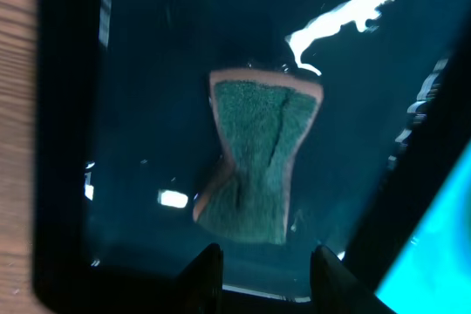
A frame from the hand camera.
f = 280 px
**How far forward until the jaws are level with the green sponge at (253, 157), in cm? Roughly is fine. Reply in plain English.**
That'd be 6 centimetres.

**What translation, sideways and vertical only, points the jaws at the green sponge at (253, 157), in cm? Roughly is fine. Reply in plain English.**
1 centimetre to the left and 1 centimetre up should do it.

